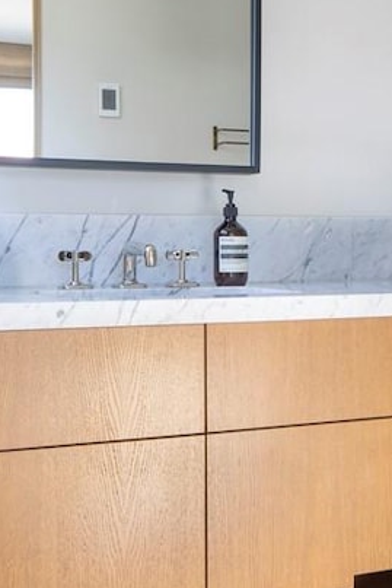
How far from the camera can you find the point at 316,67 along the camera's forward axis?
7.51 ft

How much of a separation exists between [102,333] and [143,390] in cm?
11

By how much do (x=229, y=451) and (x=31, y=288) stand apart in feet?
2.08

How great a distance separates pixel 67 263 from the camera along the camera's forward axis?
2059 millimetres

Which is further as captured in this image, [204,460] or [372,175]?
[372,175]

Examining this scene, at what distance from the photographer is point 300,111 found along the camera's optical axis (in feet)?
7.48

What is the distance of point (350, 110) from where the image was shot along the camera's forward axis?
91.5 inches

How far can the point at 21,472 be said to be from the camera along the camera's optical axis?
4.91ft

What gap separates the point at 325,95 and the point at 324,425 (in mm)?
947

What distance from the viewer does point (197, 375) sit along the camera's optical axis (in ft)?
5.19

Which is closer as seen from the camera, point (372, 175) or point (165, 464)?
point (165, 464)

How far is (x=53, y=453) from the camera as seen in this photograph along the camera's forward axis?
151 centimetres

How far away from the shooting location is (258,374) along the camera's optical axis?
63.9 inches

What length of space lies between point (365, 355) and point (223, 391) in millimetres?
267

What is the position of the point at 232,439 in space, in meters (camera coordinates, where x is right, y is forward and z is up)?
(0.06, 1.62, -0.24)

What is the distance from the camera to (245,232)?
7.08 feet

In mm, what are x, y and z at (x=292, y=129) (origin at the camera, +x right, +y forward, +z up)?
(228, 2278, 391)

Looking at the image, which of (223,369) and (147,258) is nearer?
(223,369)

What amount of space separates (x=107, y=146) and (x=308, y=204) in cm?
51

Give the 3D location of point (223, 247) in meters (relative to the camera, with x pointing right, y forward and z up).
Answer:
(0.06, 2.08, 0.10)

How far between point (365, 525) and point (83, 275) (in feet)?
2.54
